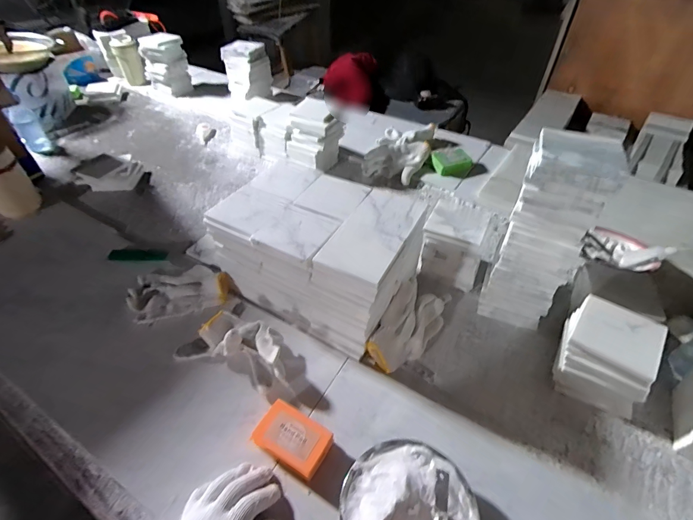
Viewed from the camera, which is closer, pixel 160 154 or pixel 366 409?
pixel 366 409

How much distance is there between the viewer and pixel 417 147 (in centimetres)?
101.7

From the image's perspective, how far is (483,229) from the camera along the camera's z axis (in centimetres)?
66.7

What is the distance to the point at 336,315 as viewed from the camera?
22.46 inches

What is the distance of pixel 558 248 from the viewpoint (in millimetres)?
567

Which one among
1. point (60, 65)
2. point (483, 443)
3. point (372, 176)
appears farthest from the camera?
point (60, 65)

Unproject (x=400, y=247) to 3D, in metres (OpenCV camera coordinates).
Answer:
(0.077, -0.019, 0.537)

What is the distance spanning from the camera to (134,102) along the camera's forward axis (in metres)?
1.355

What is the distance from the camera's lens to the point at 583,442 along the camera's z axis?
0.513m

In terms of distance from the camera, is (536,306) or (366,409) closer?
(366,409)

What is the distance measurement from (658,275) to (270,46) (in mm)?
2592

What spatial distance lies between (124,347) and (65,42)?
124.6 cm

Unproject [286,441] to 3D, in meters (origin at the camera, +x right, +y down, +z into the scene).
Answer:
(-0.078, 0.236, 0.484)

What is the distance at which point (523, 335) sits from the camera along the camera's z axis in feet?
2.121

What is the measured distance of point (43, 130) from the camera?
1182 millimetres

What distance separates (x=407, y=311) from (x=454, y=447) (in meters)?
0.213

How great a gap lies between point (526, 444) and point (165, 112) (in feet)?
4.609

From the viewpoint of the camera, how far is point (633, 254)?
0.738 metres

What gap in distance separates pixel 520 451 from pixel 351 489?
24.3 cm

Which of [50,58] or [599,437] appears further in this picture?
[50,58]

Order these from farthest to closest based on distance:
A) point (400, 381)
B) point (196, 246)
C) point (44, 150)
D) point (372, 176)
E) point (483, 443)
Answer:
1. point (44, 150)
2. point (372, 176)
3. point (196, 246)
4. point (400, 381)
5. point (483, 443)

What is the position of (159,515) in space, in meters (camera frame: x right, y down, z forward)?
(-0.228, 0.311, 0.453)

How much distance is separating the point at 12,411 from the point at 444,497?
2.054 ft
